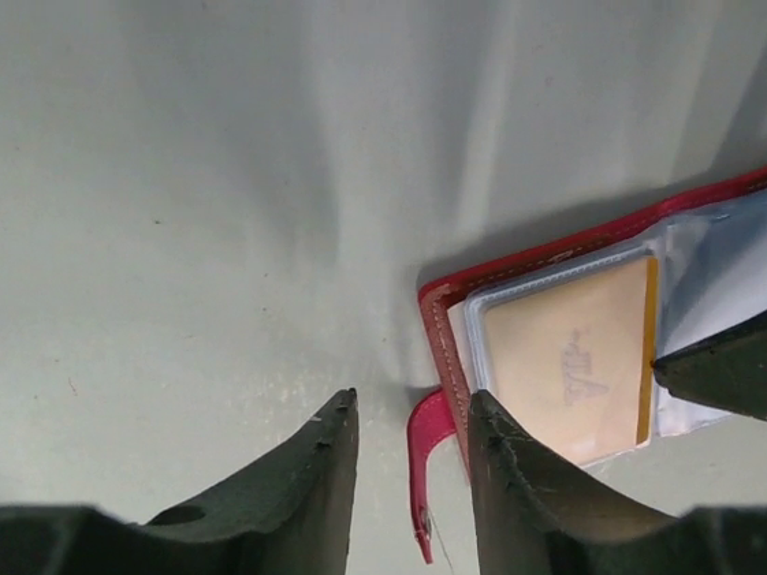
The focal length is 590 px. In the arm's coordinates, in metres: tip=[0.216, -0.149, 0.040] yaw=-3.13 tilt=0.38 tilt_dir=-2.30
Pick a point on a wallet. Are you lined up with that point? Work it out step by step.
Wallet: pixel (479, 303)
Where the gripper would land: (383, 332)
Offset right in the image ≈ 0.026 m
Offset up in the image ≈ 0.011 m
Image right, in the arm's axes = (cos(yaw), sin(yaw)) = (cos(-3.13), sin(-3.13)) = (-1.000, -0.012)
Image up, in the arm's axes = (-sin(yaw), cos(yaw)) = (0.012, -1.000)
Move = offset right · image right + offset up · image up = 0.026 · (-1.000, -0.012) + 0.011 · (0.012, -1.000) = (-0.026, -0.011) m
Target = tip + move = (0.216, -0.149) + (-0.026, -0.011) = (0.190, -0.160) m
Length of the move = √((-0.026)² + (-0.011)²) = 0.028 m
Lined up (within 0.02 m)? 0.028 ≥ 0.02, so no
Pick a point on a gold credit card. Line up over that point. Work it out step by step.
Gold credit card: pixel (568, 333)
Where the gripper would land: (383, 332)
Offset right in the image ≈ 0.057 m
Offset up in the image ≈ -0.006 m
Image right, in the arm's axes = (cos(yaw), sin(yaw)) = (cos(-3.13), sin(-3.13)) = (-1.000, -0.012)
Image up, in the arm's axes = (-sin(yaw), cos(yaw)) = (0.012, -1.000)
Move = offset right · image right + offset up · image up = 0.057 · (-1.000, -0.012) + (-0.006) · (0.012, -1.000) = (-0.057, 0.005) m
Target = tip + move = (0.216, -0.149) + (-0.057, 0.005) = (0.159, -0.144) m
Length of the move = √((-0.057)² + 0.005²) = 0.057 m
Lined up already (within 0.02 m)? 0.057 ≥ 0.02, so no
